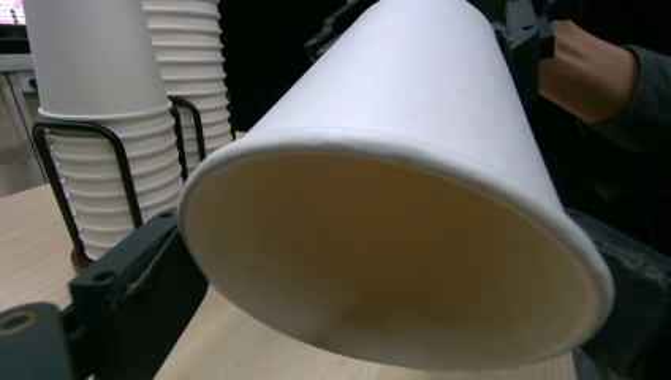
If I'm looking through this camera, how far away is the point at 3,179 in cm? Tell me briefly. Looks like 145.6 cm.
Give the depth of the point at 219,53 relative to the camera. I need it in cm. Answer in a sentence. It's 32.9 cm away.
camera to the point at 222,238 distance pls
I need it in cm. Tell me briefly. Estimated at 7.6 cm.
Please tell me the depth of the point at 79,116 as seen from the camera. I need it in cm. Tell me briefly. Estimated at 22.8 cm.
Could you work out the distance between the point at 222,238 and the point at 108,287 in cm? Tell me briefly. Estimated: 2.3 cm.
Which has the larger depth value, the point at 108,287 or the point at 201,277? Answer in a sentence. The point at 201,277 lies farther out.
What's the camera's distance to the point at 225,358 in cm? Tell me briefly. Approximately 21.5 cm.
